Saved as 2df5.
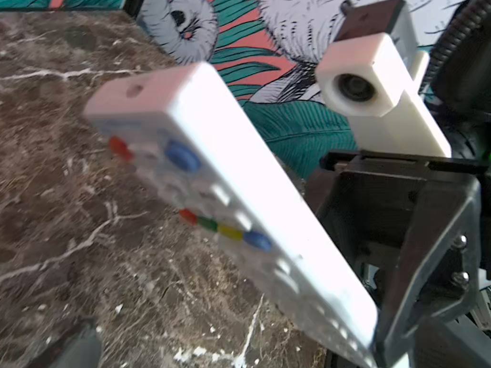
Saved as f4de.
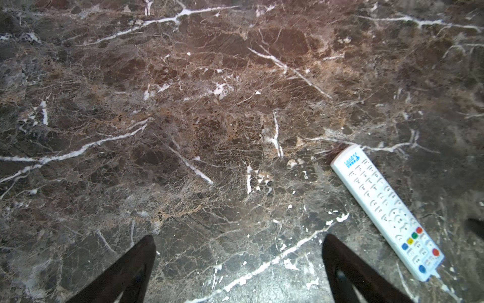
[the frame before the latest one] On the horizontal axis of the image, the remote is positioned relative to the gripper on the left.
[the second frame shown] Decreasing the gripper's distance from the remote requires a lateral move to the right.
